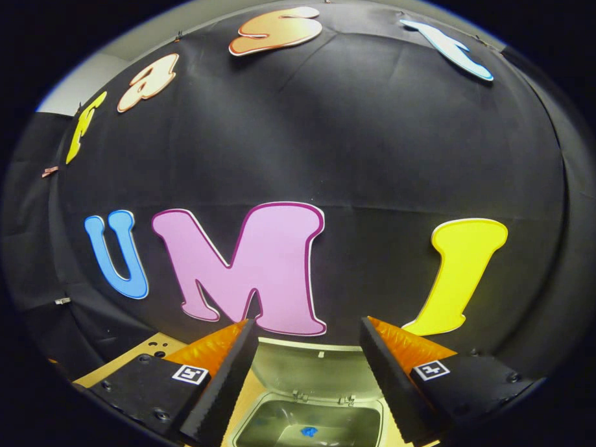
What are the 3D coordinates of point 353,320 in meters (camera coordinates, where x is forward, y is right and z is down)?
(0.339, 0.101, 0.202)

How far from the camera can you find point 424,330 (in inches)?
12.36

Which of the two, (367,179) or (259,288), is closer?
(367,179)

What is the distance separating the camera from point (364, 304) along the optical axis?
0.324m

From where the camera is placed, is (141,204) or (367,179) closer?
(367,179)

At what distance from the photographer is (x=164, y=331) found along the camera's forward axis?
556mm

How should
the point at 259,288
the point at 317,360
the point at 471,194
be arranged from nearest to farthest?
the point at 317,360 → the point at 471,194 → the point at 259,288

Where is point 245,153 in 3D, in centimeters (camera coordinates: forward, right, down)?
(30.3, -8.2, -12.5)

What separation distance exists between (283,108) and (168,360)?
0.353 metres

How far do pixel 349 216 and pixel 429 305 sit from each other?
0.243 m

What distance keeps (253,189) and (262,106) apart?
0.158 m

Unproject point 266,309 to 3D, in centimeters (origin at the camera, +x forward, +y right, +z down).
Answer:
(36.5, -6.1, 18.6)

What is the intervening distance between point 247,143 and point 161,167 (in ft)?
0.637

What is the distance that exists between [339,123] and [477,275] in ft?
1.232

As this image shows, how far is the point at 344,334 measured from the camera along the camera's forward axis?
0.354 meters

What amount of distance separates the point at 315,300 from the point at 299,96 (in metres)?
0.385

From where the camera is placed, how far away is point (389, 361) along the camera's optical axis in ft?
0.244

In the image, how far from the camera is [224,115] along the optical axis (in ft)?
0.974

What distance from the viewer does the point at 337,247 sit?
12.05 inches

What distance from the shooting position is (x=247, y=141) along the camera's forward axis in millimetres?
299

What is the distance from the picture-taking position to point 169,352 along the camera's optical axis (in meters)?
0.558

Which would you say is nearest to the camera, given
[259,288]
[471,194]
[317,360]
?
[317,360]

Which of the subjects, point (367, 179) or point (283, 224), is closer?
point (367, 179)
